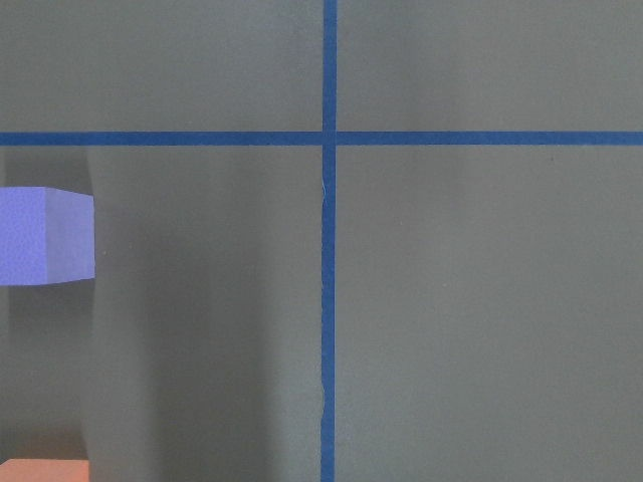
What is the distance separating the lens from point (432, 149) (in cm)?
34.4

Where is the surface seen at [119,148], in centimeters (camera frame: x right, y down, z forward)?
(-15.0, -6.8, 34.4)

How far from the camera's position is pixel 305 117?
0.34m

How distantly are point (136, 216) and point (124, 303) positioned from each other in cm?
6.6

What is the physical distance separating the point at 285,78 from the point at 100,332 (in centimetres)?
23.4

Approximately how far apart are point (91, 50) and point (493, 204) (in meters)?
0.32

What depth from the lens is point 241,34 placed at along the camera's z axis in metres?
0.34

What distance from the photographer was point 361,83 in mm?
343

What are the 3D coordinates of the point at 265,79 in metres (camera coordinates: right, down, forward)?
(-0.041, -0.118, 0.343)

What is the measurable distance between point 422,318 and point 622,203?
17.2cm

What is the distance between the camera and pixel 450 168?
344mm

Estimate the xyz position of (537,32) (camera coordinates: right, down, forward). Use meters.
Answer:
(0.160, -0.153, 0.343)

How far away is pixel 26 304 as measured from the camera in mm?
345

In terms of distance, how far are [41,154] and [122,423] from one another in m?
0.21

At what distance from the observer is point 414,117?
0.34 m

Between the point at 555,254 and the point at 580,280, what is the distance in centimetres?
2.7

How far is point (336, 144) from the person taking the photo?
344mm

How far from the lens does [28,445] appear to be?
1.136 feet
